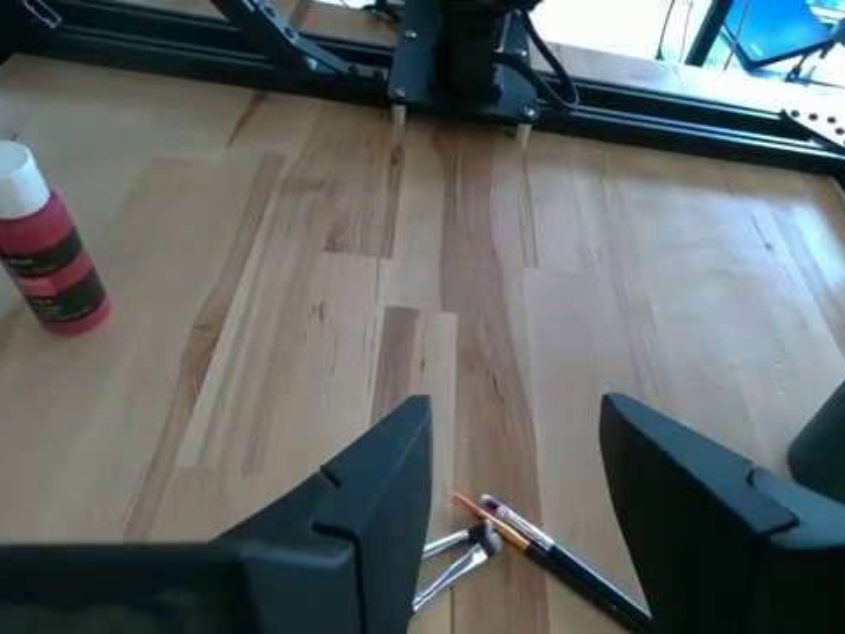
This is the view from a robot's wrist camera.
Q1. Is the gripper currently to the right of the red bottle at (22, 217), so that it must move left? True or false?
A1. true

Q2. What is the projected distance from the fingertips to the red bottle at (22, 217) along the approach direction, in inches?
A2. Approx. 5.8 inches.

